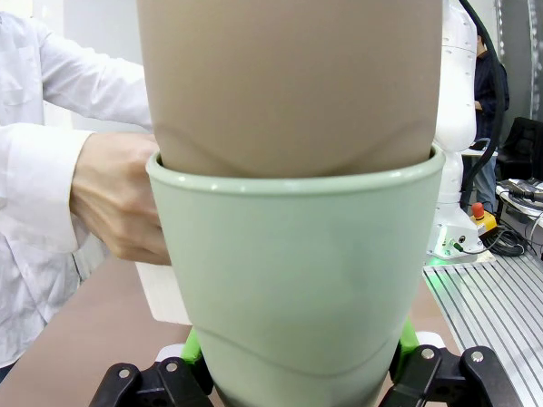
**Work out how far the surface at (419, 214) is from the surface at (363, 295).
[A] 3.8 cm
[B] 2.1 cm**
B

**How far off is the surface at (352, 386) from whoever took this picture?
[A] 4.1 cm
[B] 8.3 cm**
B

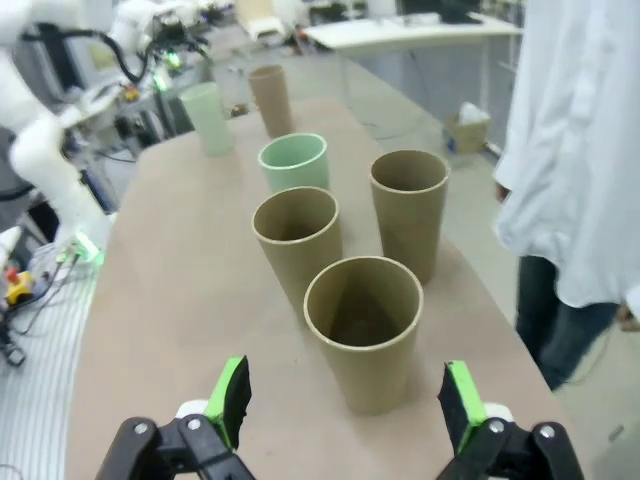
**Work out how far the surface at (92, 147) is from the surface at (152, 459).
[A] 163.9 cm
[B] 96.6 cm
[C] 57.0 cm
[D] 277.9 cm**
D

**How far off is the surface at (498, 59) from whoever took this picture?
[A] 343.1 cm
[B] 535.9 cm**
A

